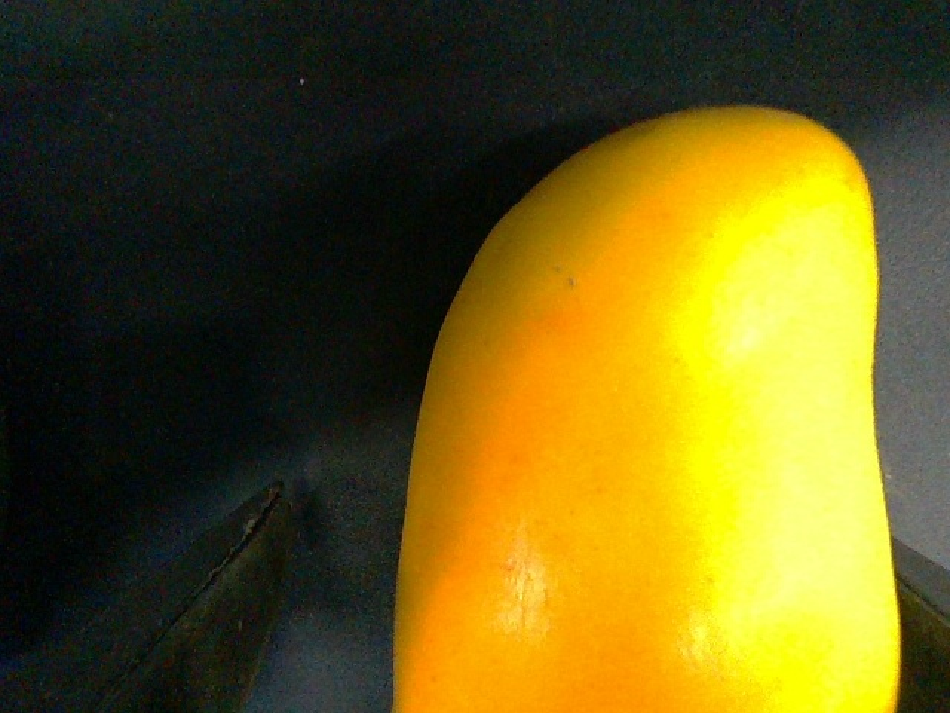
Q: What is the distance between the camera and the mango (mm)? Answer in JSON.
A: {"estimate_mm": 60}
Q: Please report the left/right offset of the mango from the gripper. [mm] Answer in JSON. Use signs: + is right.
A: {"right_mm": 10}
